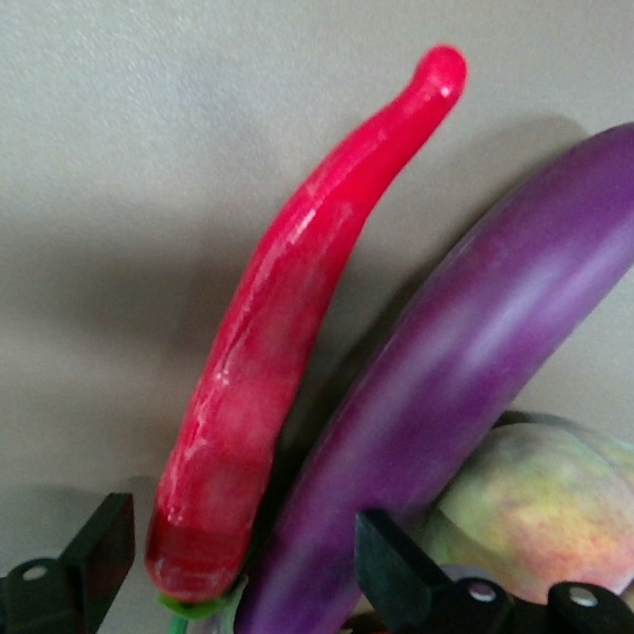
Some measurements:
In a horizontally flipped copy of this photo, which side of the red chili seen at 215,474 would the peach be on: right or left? Left
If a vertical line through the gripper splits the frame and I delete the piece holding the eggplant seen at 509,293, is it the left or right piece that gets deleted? Right
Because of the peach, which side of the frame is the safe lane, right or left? Left
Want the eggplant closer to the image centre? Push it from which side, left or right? Right
